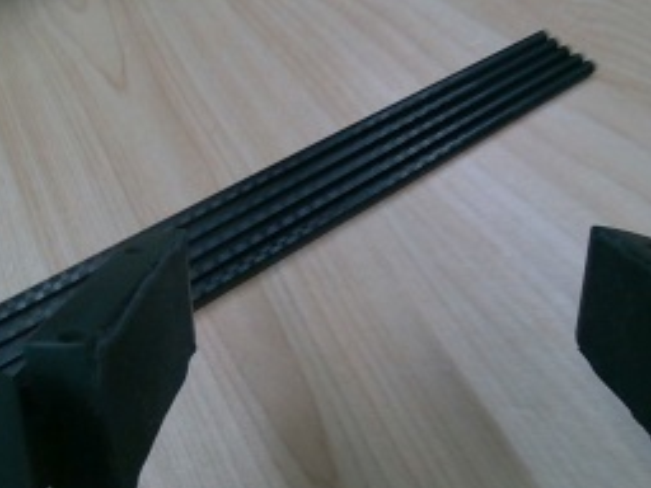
Compute the norm of the vector from the spot at [611, 288] to the spot at [1, 336]. Report lengths in centimetres. Answer in JSON.
Answer:
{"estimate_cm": 14.0}
Check the photo: how much farther is the spot at [1, 336] than the spot at [611, 288] in centimetres? Answer in JSON.
Answer:
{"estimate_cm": 5.4}
Is the spot at [245, 247] set back farther from the camera than the spot at [321, 108]? Answer in JSON.
Answer:
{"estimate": false}
How much extra depth does the spot at [148, 163] have over the spot at [326, 331] in centimetres? Answer in JSON.
Answer:
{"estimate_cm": 2.9}
how far apart the spot at [321, 108] and the spot at [464, 242]
Report lengths in centimetres. Answer in JSON.
Answer:
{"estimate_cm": 6.3}
